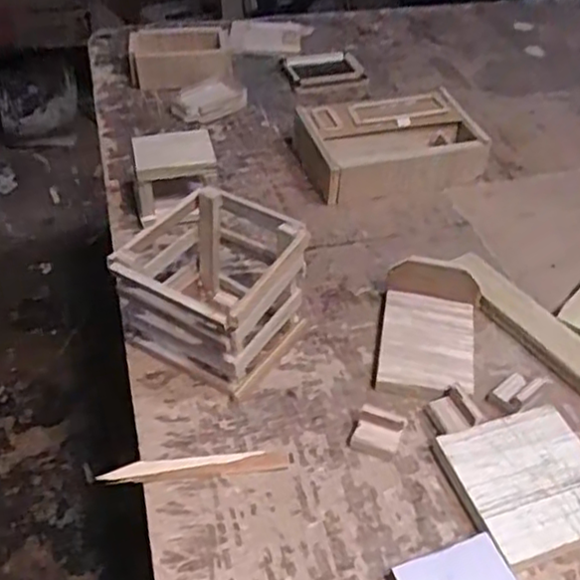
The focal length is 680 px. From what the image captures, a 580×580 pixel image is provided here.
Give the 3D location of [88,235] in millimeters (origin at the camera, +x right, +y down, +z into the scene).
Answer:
(-533, -144, 1800)

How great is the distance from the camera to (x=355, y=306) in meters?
0.70

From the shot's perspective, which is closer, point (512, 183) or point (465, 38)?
point (512, 183)

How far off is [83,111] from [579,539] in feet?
6.54

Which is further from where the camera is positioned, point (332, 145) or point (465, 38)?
point (465, 38)

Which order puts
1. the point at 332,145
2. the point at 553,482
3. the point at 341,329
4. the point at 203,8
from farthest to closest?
the point at 203,8 > the point at 332,145 > the point at 341,329 > the point at 553,482

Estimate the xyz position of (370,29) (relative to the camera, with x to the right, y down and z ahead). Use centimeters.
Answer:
(13.8, -44.6, 116.8)

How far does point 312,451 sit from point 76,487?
927 millimetres

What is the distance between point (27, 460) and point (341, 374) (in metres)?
1.01

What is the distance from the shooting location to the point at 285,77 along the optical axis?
3.414ft

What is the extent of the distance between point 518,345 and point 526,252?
0.484 ft

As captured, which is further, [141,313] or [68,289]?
[68,289]

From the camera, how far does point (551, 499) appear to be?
1.724ft

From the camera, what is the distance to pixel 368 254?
0.76m

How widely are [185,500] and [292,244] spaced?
0.753ft

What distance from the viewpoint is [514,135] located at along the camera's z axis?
0.92 metres

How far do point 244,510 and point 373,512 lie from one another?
0.10 metres

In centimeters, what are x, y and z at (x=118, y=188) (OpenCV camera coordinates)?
(-20.7, -12.3, 82.6)

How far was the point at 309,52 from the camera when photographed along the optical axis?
1.10m

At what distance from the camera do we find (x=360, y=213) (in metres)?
0.80

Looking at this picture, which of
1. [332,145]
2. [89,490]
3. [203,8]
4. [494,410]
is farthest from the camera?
[203,8]

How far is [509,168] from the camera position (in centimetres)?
87.7

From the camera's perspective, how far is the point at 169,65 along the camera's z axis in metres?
0.99
